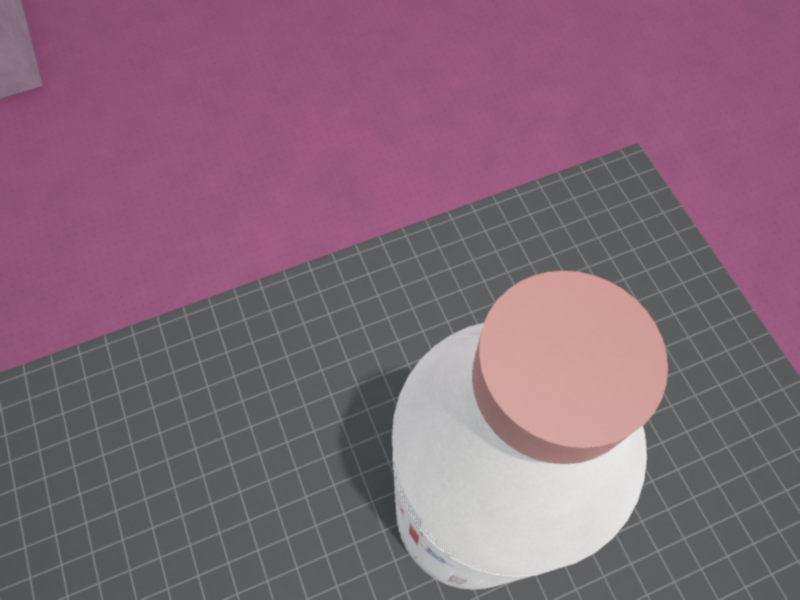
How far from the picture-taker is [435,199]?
3.590 feet

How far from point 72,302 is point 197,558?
2.829 feet

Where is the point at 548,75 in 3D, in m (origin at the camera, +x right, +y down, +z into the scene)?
(0.263, -0.397, 1.201)

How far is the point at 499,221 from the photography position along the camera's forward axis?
33.3 cm

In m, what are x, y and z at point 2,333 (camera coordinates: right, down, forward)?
(-0.585, 0.049, 0.999)

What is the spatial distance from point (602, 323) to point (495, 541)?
57mm

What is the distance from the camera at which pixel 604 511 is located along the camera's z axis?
140mm

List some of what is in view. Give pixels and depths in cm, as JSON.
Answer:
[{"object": "bottle", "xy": [548, 405], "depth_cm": 10.5}]

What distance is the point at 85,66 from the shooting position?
3.981 ft

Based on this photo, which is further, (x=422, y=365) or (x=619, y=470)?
(x=422, y=365)

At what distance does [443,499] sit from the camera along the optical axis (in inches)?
5.63

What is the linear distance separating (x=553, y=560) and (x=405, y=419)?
44 millimetres

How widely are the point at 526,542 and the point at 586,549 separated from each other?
1.6cm

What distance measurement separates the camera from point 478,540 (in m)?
0.143

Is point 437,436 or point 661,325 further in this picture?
point 661,325

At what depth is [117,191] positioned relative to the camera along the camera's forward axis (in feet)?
3.617

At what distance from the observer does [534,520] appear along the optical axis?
134 millimetres

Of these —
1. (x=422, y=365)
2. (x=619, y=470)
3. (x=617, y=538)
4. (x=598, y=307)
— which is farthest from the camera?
(x=617, y=538)
